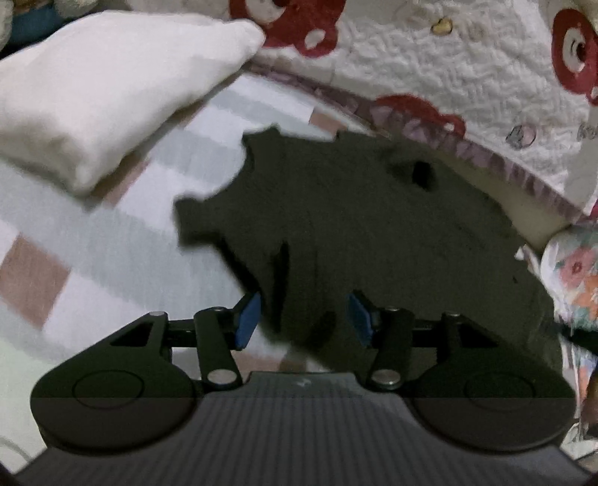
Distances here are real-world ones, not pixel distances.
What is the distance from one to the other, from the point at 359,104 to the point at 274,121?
19.9 cm

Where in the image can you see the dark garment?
(359, 224)

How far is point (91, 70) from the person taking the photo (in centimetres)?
17.4

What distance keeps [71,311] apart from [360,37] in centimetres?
51.9

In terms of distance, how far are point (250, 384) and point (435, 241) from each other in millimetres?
349

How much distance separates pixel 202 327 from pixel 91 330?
0.125 meters

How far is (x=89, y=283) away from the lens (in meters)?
0.158

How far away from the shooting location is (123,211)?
20.0 centimetres

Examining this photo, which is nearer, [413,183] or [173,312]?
[173,312]

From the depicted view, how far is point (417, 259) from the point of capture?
309 millimetres

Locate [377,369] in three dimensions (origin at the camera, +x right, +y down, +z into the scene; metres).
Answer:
(0.020, 0.034, 0.064)

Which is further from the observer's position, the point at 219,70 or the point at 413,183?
the point at 413,183

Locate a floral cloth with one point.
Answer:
(576,276)

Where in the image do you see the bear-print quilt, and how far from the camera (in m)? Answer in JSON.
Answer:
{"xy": [449, 82], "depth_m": 0.397}

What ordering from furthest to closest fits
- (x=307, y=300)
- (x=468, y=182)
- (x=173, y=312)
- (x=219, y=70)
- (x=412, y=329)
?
(x=468, y=182)
(x=219, y=70)
(x=307, y=300)
(x=173, y=312)
(x=412, y=329)

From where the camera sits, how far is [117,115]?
177 mm

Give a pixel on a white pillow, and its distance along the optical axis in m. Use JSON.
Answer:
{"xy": [112, 85], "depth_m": 0.180}

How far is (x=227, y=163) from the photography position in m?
0.283

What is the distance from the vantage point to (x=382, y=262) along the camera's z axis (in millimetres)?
280

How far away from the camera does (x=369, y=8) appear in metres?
0.333

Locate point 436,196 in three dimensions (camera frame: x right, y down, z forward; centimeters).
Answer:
(21.9, -6.2, 41.3)

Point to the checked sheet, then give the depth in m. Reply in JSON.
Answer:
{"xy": [112, 239], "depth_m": 0.184}
